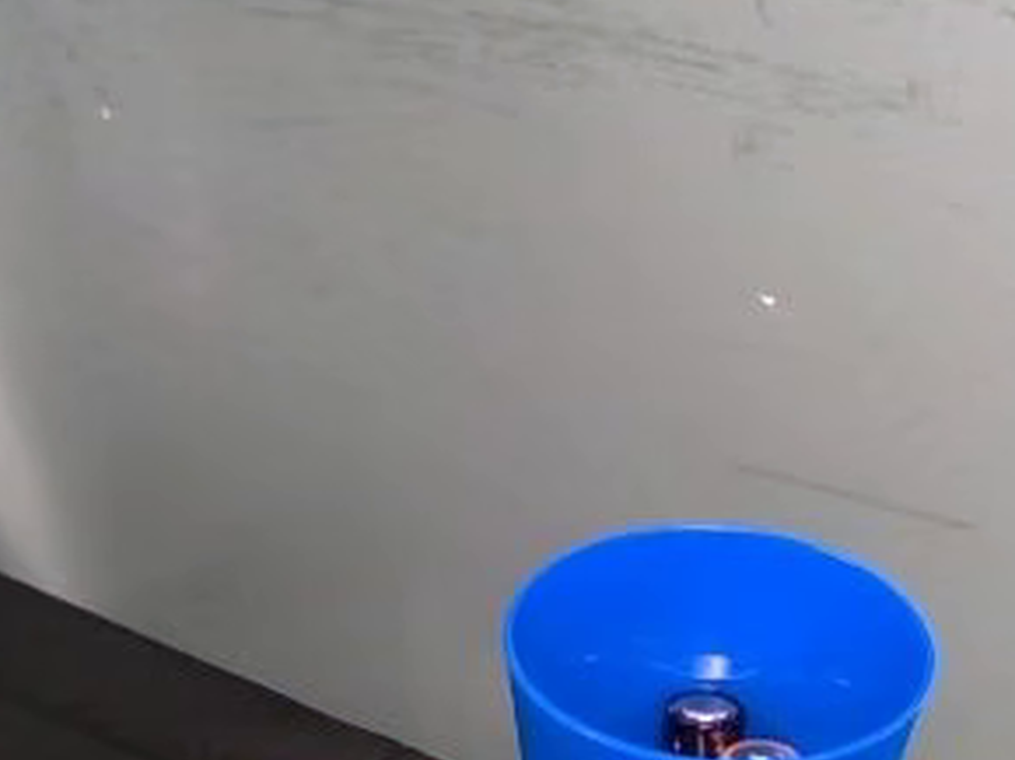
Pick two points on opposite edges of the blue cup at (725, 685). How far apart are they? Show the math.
Physical size ≈ 6.3 cm
Edges: (507, 615), (904, 743)
Size in the image = sqrt((904 - 507)^2 + (743 - 615)^2) = 417 px
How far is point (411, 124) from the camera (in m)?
0.686
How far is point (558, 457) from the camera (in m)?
0.747
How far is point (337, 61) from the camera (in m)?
0.690
